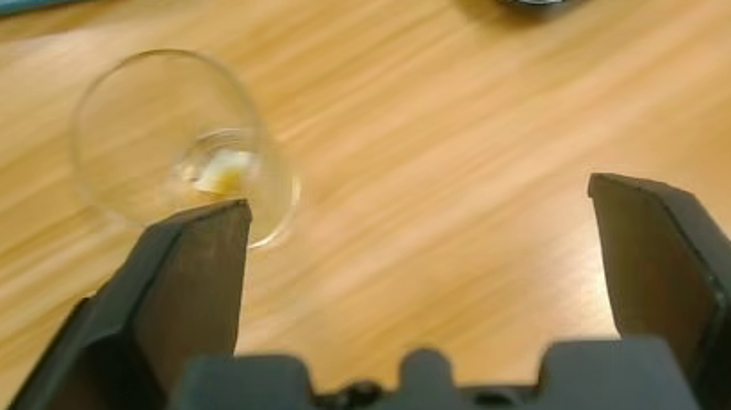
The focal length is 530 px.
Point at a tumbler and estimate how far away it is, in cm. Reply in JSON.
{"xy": [182, 148], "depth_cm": 28.5}
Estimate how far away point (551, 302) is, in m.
0.275
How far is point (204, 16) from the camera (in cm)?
29.7
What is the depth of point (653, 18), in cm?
30.0
